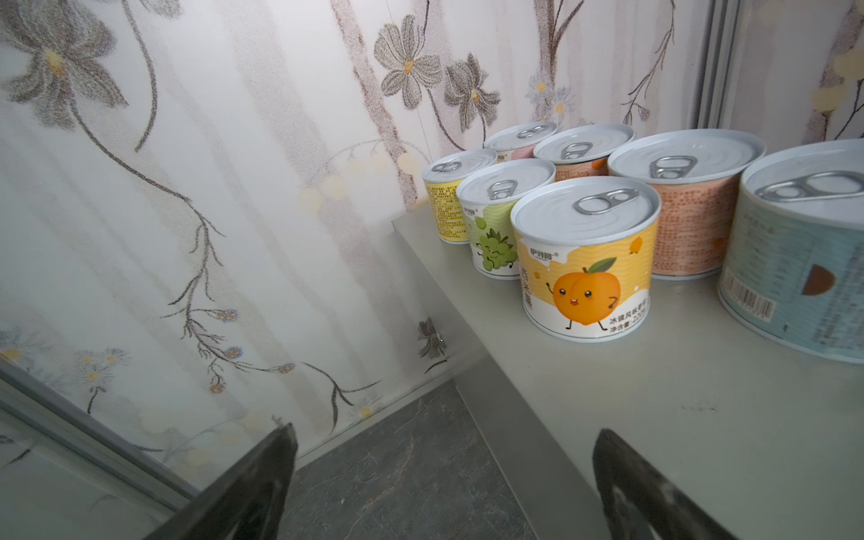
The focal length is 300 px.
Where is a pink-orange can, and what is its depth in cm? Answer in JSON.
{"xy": [691, 164], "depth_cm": 17.3}
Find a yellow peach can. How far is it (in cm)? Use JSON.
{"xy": [586, 222], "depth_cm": 15.8}
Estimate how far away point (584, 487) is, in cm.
12.7
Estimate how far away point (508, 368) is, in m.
0.172
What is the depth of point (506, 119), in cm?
50.9
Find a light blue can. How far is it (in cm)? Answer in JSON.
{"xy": [793, 267], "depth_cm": 12.6}
